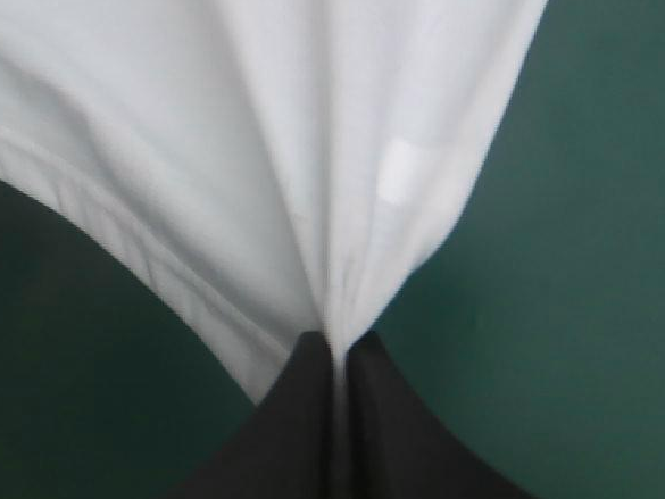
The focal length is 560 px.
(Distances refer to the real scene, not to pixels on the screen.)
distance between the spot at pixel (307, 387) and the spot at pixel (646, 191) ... 9 inches
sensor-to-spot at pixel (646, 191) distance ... 10 inches
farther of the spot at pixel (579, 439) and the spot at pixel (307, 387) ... the spot at pixel (579, 439)
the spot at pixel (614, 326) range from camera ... 10 inches
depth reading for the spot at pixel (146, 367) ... 11 inches
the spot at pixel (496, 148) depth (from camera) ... 10 inches
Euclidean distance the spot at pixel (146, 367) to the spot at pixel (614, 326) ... 9 inches
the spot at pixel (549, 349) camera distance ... 10 inches
